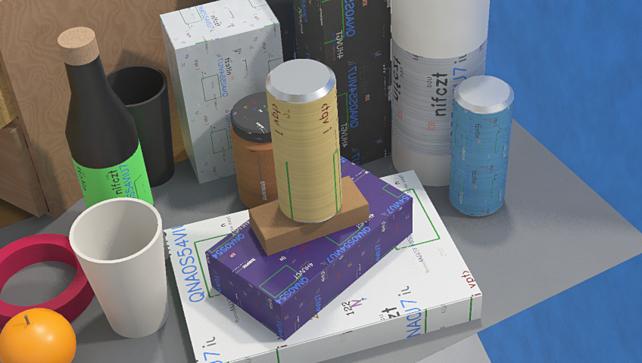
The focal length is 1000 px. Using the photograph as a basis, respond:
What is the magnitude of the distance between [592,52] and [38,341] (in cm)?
72.4

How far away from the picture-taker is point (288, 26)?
101.4 centimetres

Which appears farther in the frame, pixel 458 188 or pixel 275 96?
pixel 458 188

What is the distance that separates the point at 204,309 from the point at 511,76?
76.3 cm

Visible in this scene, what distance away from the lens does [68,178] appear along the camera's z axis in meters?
0.98

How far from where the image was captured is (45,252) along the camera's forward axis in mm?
936

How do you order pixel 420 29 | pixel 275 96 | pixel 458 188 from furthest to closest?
pixel 458 188 → pixel 420 29 → pixel 275 96

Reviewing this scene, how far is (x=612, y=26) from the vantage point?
1120mm

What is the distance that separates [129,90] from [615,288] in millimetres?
663

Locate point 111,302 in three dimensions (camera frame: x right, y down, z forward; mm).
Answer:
(-174, 100, 831)

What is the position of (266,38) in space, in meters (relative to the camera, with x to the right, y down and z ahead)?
(-0.050, -0.133, 0.927)

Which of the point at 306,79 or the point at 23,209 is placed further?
the point at 23,209

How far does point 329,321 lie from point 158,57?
36.2cm

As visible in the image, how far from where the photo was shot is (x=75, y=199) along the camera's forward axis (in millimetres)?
999

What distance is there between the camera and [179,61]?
0.91m

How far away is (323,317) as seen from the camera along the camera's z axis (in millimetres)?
835

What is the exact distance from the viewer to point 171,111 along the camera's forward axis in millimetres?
1085
